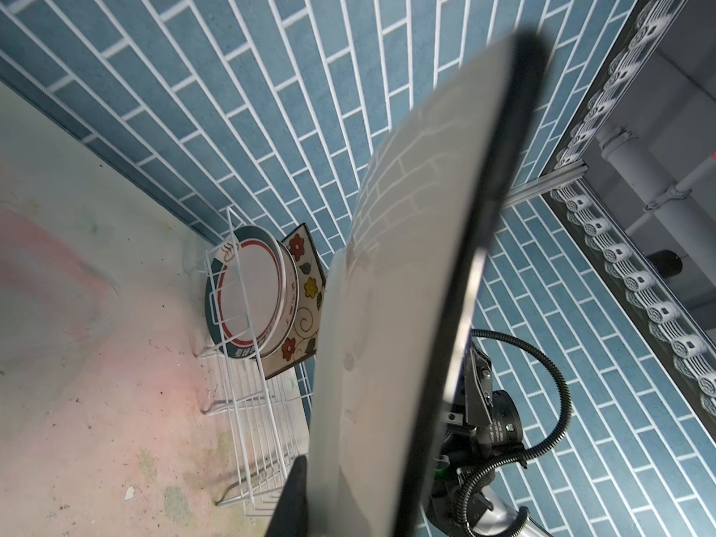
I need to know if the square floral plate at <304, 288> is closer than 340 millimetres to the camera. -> nope
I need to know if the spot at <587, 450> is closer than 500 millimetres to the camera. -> nope
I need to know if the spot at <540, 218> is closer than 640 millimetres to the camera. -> nope
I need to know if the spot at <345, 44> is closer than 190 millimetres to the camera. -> nope
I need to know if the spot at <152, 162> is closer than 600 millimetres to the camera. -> yep
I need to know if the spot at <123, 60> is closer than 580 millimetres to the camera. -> yep
